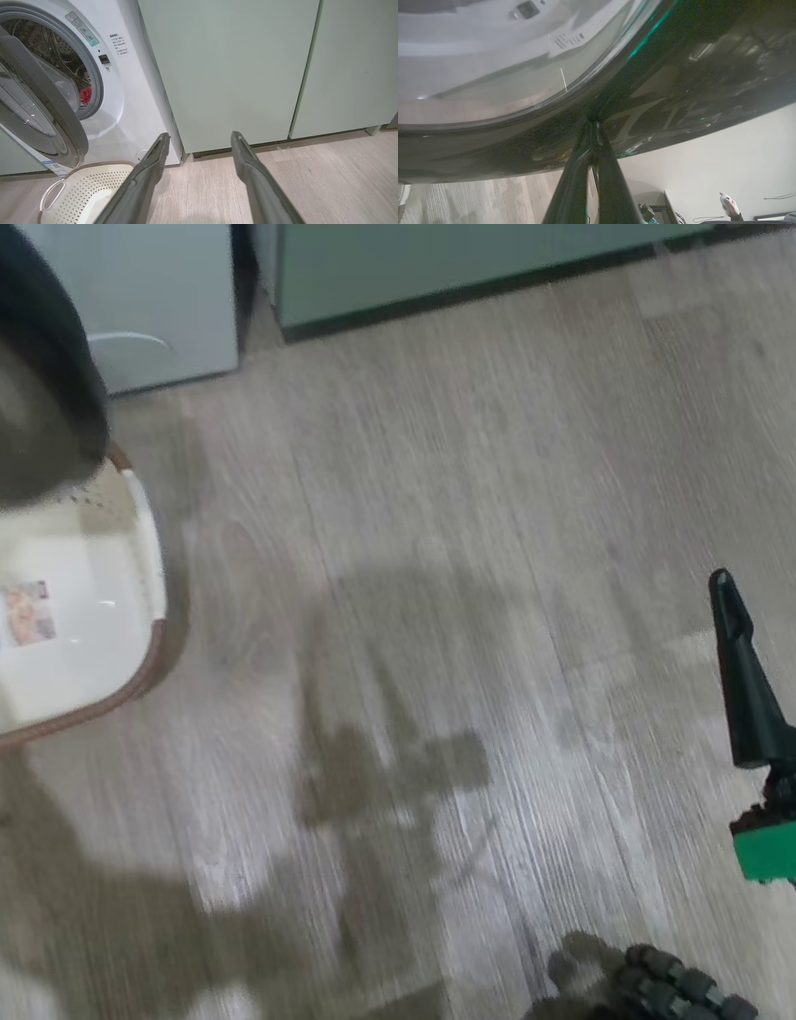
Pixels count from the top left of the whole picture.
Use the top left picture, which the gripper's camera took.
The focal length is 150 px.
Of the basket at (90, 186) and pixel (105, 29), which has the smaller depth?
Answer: pixel (105, 29)
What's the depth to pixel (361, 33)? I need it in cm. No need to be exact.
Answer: about 37 centimetres
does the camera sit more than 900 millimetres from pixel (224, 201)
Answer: no
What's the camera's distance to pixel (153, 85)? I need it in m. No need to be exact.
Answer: about 0.43 metres
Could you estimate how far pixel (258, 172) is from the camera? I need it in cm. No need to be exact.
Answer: about 7 centimetres
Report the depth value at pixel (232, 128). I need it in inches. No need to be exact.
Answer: about 21 inches
